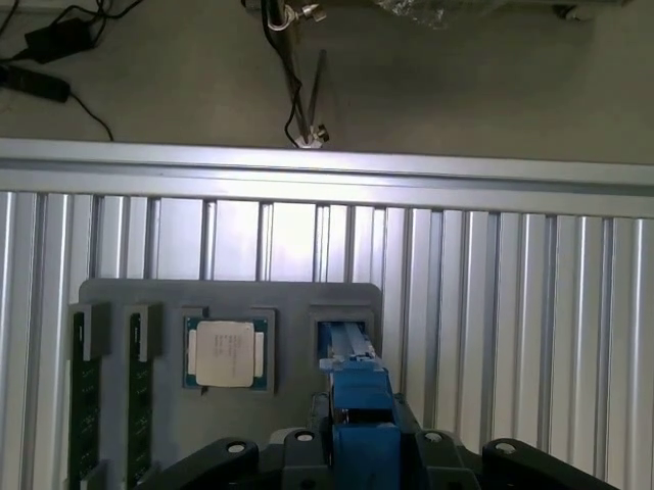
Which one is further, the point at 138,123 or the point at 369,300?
the point at 138,123

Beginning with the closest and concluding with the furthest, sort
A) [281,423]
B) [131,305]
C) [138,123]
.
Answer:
[131,305] → [281,423] → [138,123]

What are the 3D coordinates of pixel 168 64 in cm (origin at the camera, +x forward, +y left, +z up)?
(112.7, 44.7, 52.3)

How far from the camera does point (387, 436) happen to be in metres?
0.12

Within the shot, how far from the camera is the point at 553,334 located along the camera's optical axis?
0.28 metres

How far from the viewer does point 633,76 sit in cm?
113.9

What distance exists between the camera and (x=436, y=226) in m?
0.28

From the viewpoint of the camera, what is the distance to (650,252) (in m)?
0.28

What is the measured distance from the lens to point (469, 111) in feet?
3.70

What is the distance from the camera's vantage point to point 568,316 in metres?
0.28

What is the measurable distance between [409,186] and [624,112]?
1.21m

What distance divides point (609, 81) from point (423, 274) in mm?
1240

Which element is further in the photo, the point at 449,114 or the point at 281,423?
the point at 449,114

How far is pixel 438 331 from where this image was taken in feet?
0.91

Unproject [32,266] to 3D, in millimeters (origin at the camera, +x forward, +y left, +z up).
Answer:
(278, 206, -12)

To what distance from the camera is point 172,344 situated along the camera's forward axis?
26.9cm

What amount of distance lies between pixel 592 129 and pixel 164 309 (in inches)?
50.35

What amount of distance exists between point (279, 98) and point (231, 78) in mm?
148

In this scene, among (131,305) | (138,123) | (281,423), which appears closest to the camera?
(131,305)

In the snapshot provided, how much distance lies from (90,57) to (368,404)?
1.35 m

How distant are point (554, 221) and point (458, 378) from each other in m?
0.13

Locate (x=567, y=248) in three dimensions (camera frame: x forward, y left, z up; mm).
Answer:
(280, -170, 1)

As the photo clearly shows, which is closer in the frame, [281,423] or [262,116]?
[281,423]
